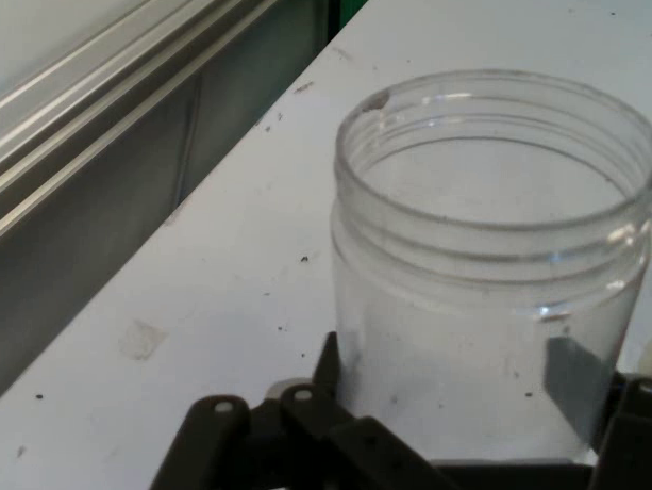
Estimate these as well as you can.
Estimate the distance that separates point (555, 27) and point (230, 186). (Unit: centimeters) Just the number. 32.2
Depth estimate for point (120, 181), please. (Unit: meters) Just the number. 0.649
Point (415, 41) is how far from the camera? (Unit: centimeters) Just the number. 52.0
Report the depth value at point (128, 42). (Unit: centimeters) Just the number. 52.5
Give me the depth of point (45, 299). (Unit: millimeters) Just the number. 614
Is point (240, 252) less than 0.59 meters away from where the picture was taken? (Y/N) Y.
